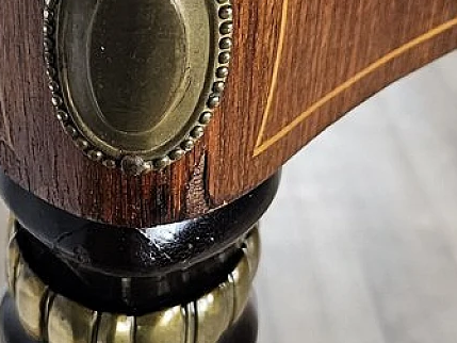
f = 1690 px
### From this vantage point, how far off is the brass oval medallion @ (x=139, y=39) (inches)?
Roughly 14.6 in.

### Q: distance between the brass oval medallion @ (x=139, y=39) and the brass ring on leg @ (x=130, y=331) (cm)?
Roughly 10.0 cm.

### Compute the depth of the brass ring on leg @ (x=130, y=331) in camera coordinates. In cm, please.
Roughly 44.2 cm.

